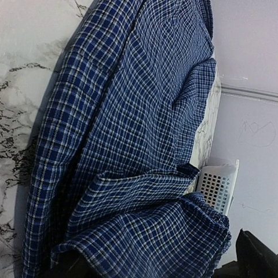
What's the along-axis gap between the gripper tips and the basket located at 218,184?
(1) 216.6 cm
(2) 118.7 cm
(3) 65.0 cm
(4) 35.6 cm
(4)
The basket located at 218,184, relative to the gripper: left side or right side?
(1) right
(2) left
(1)
